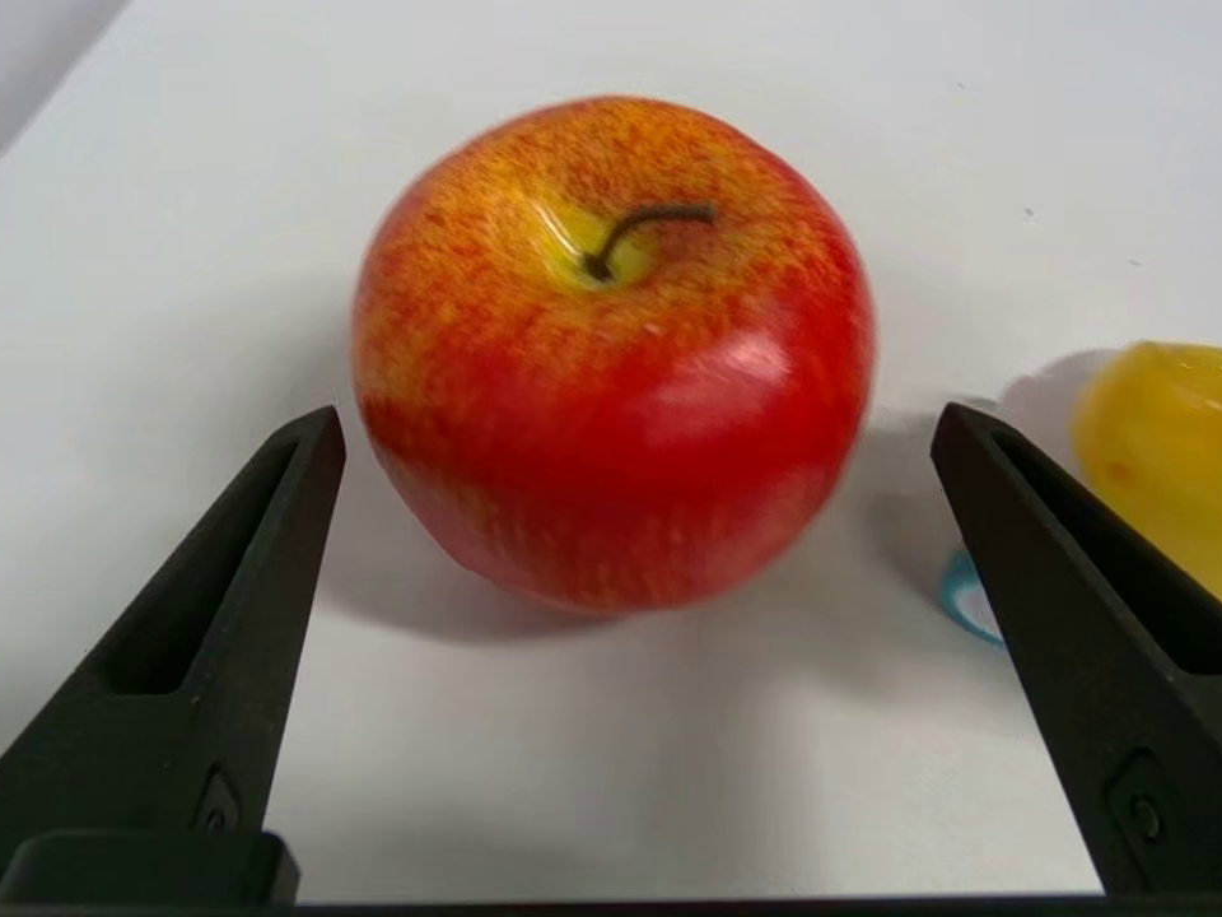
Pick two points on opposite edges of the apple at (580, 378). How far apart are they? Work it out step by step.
Actual span ≈ 7.1 cm
Endpoints: (407, 505), (824, 201)
Span in pixels = √((824 - 407)² + (505 - 201)²) = 516 px
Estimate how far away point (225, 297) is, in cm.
20.9
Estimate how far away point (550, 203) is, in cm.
11.2
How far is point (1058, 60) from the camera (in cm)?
24.2
